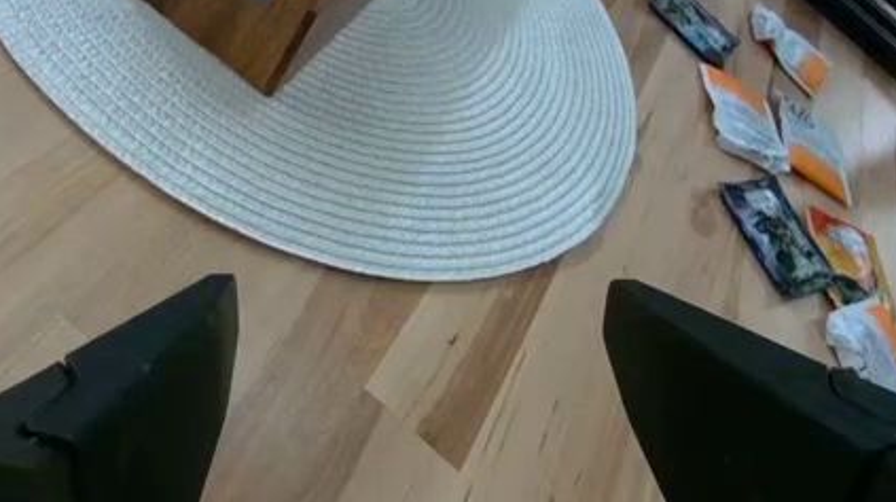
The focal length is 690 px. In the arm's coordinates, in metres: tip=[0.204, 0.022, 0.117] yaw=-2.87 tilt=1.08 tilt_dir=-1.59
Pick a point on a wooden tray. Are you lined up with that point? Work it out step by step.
Wooden tray: pixel (263, 32)
Going straight down, the gripper lands at: (208, 495)
Offset right in the image ≈ -0.014 m (as if seen from straight overhead; perspective puts the point's pixel right of the landing spot)
Offset up in the image ≈ 0.160 m
Image right, in the arm's axes = (cos(yaw), sin(yaw)) = (cos(-2.87), sin(-2.87)) = (-0.963, -0.268)
Image up, in the arm's axes = (-sin(yaw), cos(yaw)) = (0.268, -0.963)
Move = offset right · image right + offset up · image up = -0.014 · (-0.963, -0.268) + 0.160 · (0.268, -0.963) = (0.056, -0.150) m
Target = tip + move = (0.204, 0.022) + (0.056, -0.150) = (0.260, -0.128) m
Distance to move = √(0.056² + (-0.150)²) = 0.160 m
Lined up (within 0.02 m)? 0.160 ≥ 0.02, so no
